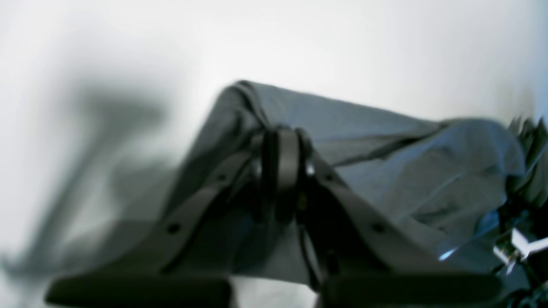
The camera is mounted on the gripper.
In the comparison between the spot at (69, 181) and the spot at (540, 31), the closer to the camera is the spot at (69, 181).
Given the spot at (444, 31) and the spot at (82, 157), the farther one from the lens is the spot at (444, 31).
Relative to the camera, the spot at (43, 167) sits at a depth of 0.103 m.
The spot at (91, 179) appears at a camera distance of 0.114 m.
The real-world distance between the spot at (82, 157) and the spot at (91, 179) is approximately 0.012 m.
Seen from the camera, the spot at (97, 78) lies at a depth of 0.105 m.
